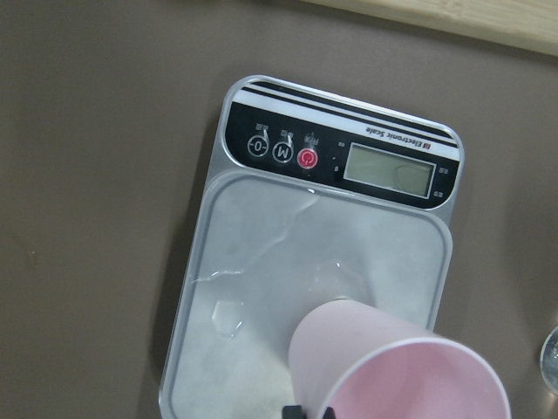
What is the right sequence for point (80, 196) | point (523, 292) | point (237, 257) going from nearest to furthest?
1. point (237, 257)
2. point (80, 196)
3. point (523, 292)

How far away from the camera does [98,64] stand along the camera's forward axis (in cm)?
23.2

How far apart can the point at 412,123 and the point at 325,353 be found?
0.474ft

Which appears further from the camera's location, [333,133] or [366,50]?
[366,50]

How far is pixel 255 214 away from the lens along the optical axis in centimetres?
21.3

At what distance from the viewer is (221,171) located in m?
0.22

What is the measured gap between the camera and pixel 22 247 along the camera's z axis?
233mm

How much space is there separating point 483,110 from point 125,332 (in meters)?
0.27

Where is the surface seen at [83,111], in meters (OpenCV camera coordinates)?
(-0.112, -0.058, 0.232)

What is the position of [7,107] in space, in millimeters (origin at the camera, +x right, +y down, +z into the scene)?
(-153, -58, 227)

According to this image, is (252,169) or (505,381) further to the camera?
(505,381)

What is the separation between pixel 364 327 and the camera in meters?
0.17

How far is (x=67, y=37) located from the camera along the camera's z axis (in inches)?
8.99

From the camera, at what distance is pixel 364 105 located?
0.768 ft

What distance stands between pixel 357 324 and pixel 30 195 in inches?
7.64

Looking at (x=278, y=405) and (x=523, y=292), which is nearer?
(x=278, y=405)

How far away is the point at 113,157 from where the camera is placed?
0.24 m

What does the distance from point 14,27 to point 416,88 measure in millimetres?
239

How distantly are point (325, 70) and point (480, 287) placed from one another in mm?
178

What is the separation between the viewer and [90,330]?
9.50 inches

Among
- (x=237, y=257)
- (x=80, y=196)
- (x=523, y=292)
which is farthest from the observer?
(x=523, y=292)

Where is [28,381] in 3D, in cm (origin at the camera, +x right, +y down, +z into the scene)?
(-14.8, 10.0, 23.8)

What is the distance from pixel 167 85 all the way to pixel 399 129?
0.454 feet
